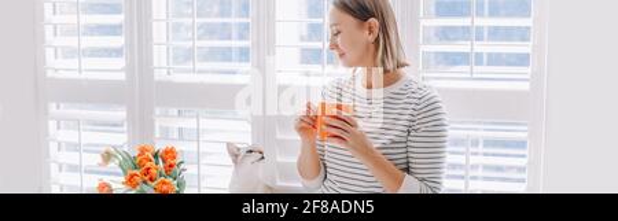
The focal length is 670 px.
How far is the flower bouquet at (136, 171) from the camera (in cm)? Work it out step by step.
Endpoints: (97, 183), (185, 183)
True span ≈ 22.3 cm
Span in pixels = 185 − 97 = 88 px
Depth = focal length × true span ÷ span in pixels = 670 × 22.3 ÷ 88 = 169.8 cm
